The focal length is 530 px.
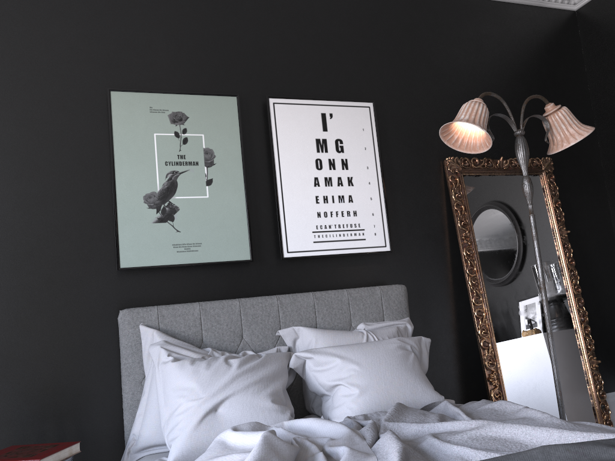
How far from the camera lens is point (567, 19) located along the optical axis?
4.57m

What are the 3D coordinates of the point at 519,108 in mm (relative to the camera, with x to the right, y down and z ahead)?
(1692, -1059, 4245)

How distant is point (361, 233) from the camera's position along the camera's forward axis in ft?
11.6

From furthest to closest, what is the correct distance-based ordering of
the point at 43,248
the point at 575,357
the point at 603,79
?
the point at 603,79 > the point at 575,357 > the point at 43,248

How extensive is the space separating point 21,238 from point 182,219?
2.84ft

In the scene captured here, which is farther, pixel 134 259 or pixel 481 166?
pixel 481 166

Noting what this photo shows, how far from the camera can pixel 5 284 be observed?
9.34 ft

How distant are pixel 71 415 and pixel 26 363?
1.19 ft

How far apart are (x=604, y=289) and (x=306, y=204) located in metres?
2.59

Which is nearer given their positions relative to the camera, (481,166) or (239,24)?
(239,24)

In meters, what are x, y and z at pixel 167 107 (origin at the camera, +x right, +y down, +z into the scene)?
(-0.85, -0.81, 3.24)

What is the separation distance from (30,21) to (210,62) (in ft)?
3.44

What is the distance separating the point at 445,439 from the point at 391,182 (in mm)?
2197

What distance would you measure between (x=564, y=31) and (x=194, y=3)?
3137mm

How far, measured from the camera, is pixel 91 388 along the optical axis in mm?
2912

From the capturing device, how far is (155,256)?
308cm

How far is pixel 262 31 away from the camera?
3583 mm

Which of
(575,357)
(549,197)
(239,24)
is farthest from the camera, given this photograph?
(549,197)

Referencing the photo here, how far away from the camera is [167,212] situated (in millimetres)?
3143

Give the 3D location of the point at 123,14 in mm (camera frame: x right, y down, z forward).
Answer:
(-1135, -1397, 3283)

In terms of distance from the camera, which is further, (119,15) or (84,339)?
(119,15)

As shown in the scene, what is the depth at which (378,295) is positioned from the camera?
3403 millimetres

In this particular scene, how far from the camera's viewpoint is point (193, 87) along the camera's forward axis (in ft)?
11.0
